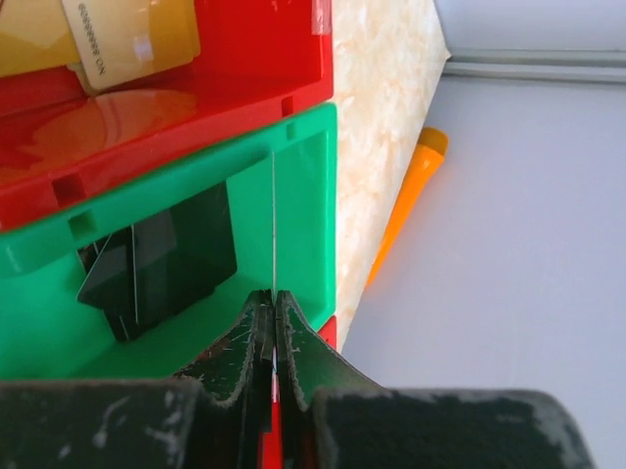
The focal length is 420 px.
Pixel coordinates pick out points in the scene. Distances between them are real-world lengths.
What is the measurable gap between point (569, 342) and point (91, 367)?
0.442 metres

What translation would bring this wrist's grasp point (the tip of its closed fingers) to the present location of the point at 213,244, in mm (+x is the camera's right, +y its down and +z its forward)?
(-44, -16, 95)

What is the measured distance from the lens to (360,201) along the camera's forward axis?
1.394ft

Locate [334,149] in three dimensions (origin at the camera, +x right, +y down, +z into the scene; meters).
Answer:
(0.009, -0.039, 0.195)

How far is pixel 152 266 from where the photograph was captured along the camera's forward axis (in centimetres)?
20.9

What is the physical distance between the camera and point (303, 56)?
175 millimetres

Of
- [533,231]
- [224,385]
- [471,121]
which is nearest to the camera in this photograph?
[224,385]

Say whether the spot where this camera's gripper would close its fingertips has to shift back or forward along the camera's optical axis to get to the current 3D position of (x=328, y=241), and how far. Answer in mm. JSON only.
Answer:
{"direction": "forward", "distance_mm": 68}

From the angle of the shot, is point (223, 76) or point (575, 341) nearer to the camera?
point (223, 76)

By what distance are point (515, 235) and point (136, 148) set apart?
47.0cm

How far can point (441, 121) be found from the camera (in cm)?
57.2

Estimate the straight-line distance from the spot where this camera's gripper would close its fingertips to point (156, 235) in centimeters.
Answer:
8.8

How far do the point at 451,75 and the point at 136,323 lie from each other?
1.731 feet

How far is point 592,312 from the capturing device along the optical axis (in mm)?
439

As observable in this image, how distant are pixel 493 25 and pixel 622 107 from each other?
0.540 ft

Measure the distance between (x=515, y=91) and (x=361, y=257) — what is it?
11.45 inches

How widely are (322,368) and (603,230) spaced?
18.89 inches

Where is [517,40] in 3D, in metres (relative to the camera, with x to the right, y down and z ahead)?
(0.234, -0.223, 0.500)

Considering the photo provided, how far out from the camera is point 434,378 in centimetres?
48.8

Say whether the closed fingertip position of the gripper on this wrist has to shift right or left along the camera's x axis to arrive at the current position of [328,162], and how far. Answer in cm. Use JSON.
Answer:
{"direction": "right", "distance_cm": 2.1}

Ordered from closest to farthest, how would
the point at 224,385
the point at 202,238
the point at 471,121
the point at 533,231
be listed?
the point at 224,385 < the point at 202,238 < the point at 533,231 < the point at 471,121

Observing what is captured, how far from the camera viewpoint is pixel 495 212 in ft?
1.669

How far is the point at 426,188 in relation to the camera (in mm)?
557

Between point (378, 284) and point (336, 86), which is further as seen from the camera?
point (378, 284)

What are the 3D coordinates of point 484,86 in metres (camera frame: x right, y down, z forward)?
(0.220, -0.191, 0.559)

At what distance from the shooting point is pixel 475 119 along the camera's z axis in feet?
1.810

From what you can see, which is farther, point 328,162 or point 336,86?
point 336,86
